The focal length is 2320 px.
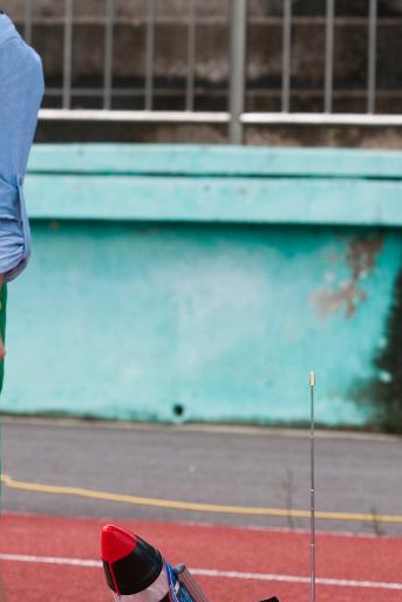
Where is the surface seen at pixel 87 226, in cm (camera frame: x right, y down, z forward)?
(-61, -40, 1240)

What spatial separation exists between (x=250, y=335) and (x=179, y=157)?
100 centimetres

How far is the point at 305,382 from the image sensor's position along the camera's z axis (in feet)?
39.6

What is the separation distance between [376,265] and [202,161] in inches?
41.8

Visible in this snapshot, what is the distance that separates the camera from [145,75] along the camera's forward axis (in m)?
12.4

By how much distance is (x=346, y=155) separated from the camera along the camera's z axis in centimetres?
1180

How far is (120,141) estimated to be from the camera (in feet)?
41.2

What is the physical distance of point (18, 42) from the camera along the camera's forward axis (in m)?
5.47

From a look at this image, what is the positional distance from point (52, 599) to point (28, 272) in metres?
4.77

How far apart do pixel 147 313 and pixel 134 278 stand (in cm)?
20

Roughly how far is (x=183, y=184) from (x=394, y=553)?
136 inches

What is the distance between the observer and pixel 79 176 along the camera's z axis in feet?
40.6

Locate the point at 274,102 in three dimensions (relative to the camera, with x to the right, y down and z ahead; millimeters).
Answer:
(386, -1036, 12082)

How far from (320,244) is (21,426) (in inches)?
72.7

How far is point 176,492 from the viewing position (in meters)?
10.3

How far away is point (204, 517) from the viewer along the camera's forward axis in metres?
9.85

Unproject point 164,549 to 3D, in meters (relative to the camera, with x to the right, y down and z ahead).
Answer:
(-0.14, 0.97, 9.11)

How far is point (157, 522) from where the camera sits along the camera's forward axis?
32.2 feet
